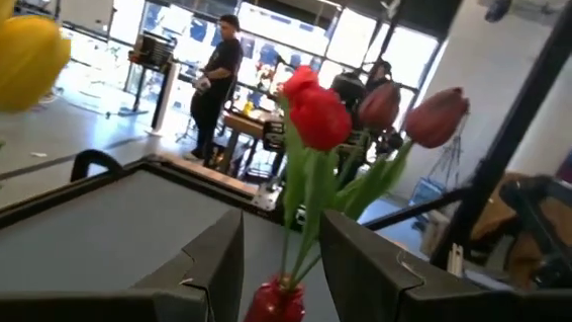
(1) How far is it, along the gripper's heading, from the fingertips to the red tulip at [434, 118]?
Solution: Approximately 13.1 cm.
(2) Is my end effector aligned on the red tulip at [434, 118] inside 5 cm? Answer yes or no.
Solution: no
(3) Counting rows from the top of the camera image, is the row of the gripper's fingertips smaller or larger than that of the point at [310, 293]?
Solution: Smaller.
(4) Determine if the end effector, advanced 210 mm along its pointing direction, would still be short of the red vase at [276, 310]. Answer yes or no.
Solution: no
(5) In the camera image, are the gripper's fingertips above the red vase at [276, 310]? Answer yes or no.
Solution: Yes.
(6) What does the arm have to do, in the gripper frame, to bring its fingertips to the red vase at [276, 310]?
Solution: 1.2 cm right; 16.7 cm down; 13.9 cm forward.
